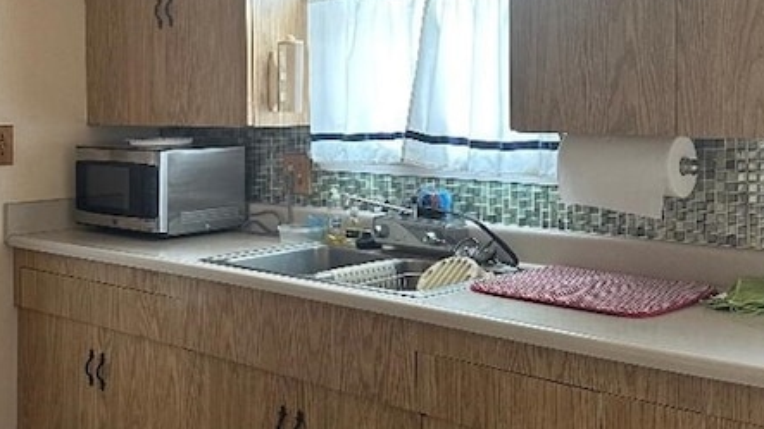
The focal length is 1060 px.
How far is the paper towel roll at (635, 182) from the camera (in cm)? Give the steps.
Opposite edges: (556, 176), (697, 175)
Physical span ≈ 29.8 cm
Span in the image = √((697 − 556)² + (176 − 175)²) = 141 px
Distance = focal length × physical span ÷ span in the image = 1060 × 29.8 ÷ 141 = 224.0 cm
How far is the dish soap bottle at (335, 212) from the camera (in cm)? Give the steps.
Opposite edges: (337, 186), (333, 245)
Physical span ≈ 17.4 cm
Span in the image = √((337 − 333)² + (245 − 186)²) = 59 px
Distance = focal length × physical span ÷ span in the image = 1060 × 17.4 ÷ 59 = 312.6 cm
